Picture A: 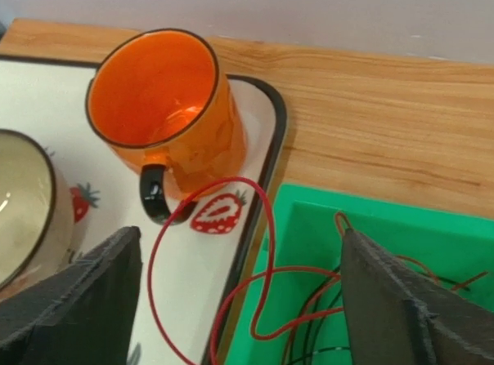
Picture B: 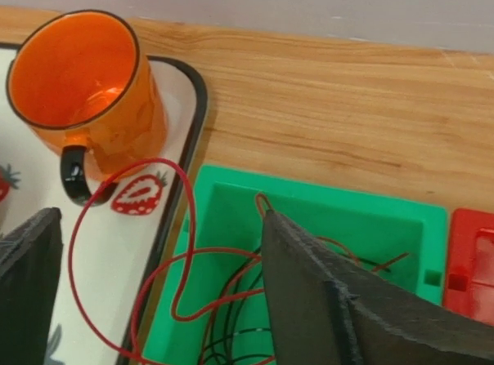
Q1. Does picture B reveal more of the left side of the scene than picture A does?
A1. no

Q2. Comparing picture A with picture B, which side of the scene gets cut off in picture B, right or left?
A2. left

